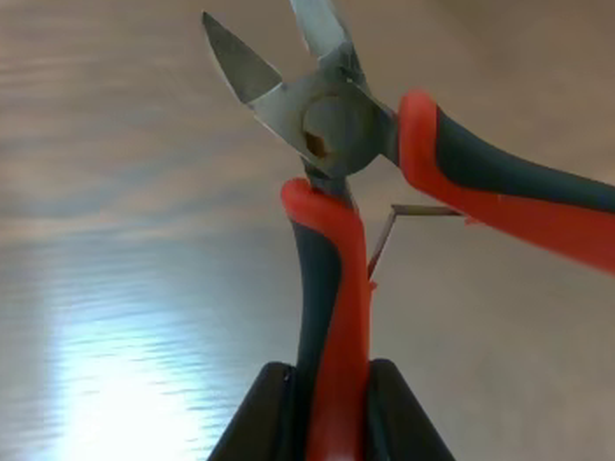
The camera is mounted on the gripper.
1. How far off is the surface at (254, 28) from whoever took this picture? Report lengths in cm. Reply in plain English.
It's 26.7 centimetres away.
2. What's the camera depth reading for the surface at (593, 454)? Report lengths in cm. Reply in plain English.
Around 30.9 centimetres.
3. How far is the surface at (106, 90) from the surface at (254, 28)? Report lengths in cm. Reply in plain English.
Roughly 7.7 centimetres.
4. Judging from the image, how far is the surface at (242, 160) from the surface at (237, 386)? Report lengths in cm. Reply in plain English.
11.6 centimetres or so.
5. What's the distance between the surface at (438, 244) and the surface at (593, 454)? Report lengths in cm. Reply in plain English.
Close to 14.6 centimetres.
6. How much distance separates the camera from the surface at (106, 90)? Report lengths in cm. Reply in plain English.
Estimated at 27.0 centimetres.
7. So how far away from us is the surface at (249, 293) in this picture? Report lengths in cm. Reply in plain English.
It's 28.9 centimetres away.
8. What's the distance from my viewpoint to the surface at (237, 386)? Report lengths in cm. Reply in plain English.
Estimated at 29.7 centimetres.
